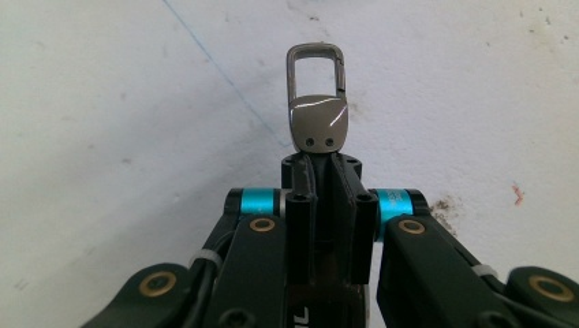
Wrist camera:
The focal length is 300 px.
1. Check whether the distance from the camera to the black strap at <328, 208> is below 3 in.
No
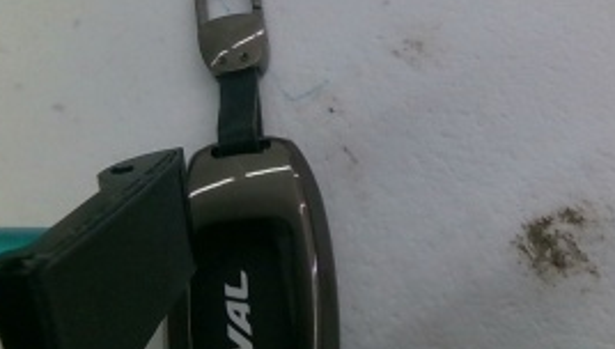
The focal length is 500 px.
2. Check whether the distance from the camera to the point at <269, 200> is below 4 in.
No
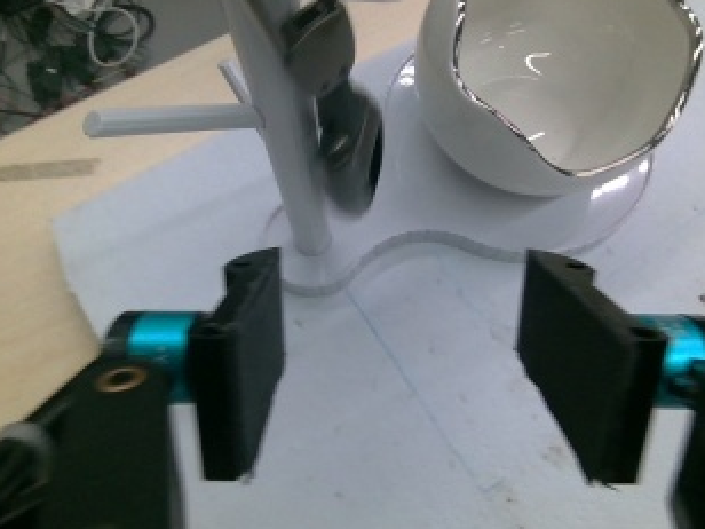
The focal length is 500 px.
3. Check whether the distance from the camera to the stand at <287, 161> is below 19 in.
Yes
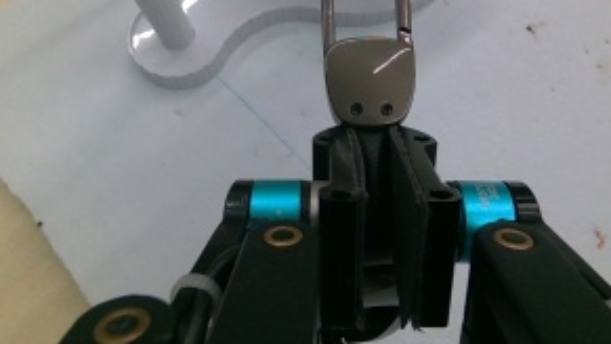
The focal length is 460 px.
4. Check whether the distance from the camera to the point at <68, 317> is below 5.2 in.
No
